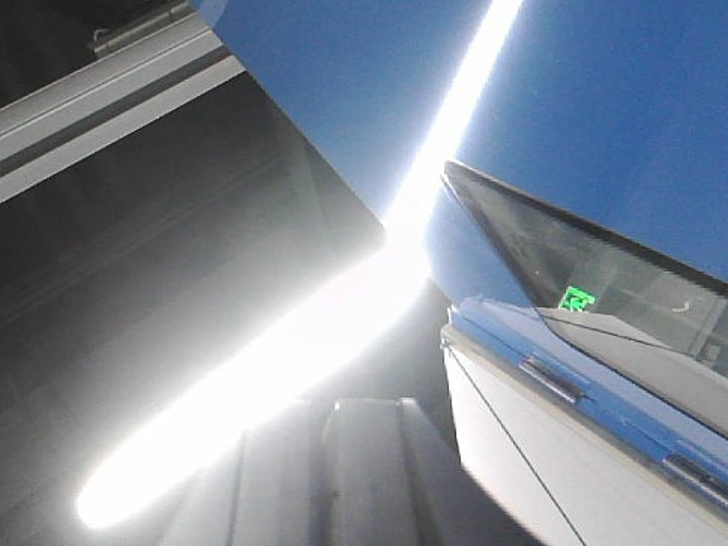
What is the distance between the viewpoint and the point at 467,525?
0.267ft

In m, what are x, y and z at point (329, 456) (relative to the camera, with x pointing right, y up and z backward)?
(-0.004, -0.023, -0.093)

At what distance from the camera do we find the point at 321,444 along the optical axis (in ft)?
0.311

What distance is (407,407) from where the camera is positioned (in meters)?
0.112

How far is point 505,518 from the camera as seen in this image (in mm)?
84

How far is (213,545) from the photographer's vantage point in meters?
0.081

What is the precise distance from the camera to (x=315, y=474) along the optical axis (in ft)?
0.295

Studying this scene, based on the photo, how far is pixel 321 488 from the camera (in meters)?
0.088

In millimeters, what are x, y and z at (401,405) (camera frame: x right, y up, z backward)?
(6, -20, -113)

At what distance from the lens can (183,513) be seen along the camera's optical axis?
0.286 ft

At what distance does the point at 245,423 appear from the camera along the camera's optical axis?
0.324 ft
